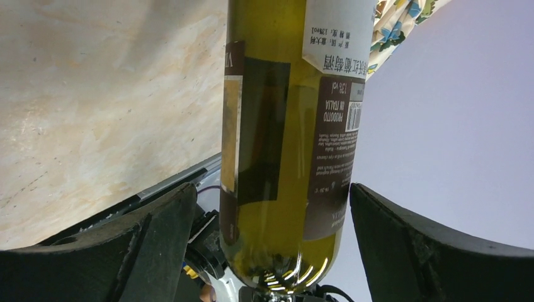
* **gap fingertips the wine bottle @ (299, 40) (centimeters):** 8
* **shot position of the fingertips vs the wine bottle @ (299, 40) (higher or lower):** lower
